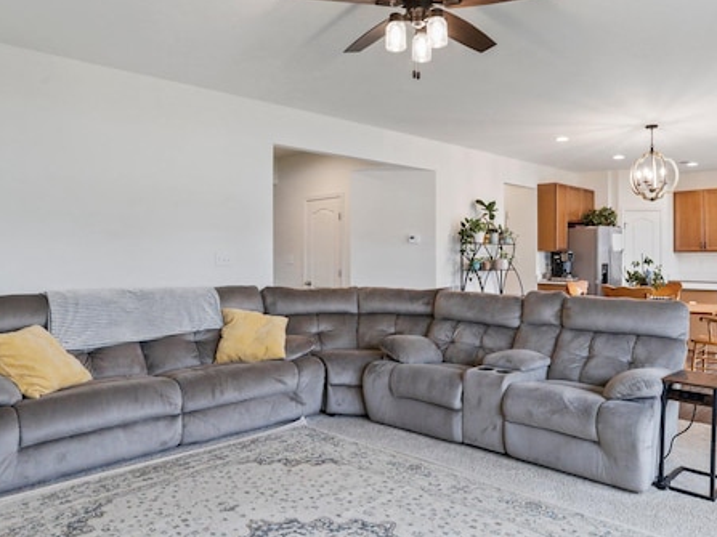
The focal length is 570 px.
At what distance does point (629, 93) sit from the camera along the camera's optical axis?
15.9 feet

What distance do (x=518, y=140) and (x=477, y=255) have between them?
1.60 meters

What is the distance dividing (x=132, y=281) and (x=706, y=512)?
4.11m

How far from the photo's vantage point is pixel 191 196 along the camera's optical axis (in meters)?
4.96

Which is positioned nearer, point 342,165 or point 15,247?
point 15,247

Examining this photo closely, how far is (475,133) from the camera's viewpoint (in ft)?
21.5

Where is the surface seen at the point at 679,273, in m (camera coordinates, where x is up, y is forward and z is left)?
(-0.08, 9.40, -5.39)

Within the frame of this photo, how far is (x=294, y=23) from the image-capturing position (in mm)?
3535

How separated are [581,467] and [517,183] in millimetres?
5851

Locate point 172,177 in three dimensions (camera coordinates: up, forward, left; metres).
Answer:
(0.76, 4.84, 1.54)

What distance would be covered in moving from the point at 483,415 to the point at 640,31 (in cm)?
260

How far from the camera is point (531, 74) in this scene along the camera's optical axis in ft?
14.3

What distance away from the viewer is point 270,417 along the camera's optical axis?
13.5ft

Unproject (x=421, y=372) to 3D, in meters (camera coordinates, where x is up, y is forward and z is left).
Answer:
(-0.73, 4.01, -0.44)

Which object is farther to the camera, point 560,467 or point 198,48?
point 198,48

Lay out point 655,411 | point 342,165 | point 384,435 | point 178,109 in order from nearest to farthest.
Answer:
point 655,411 < point 384,435 < point 178,109 < point 342,165

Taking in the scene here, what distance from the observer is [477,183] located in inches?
301

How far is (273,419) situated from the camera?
13.5 feet

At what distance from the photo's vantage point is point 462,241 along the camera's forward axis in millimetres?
7269

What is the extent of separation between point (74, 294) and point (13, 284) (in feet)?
1.55

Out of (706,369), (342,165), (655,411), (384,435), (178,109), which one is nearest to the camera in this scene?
(655,411)

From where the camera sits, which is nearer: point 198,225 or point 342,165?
point 198,225

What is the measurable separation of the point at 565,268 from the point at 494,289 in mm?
1680
